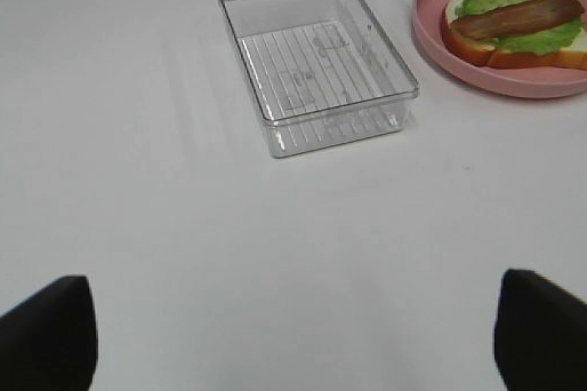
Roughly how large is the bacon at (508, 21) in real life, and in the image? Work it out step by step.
Physical span ≈ 11.8 cm
Endpoints: (463, 35), (577, 1)
Span in the image = √((577 − 463)² + (35 − 1)²) = 119 px
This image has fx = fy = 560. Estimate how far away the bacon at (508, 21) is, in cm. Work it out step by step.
Distance = focal length × physical span ÷ span in the image = 560 × 11.8 ÷ 119 = 55.5 cm
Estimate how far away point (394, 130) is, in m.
0.49
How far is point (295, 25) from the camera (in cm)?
59.6
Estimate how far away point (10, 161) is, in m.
0.48
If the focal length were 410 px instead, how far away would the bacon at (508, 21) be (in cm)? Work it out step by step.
Distance = focal length × physical span ÷ span in the image = 410 × 11.8 ÷ 119 = 40.7 cm
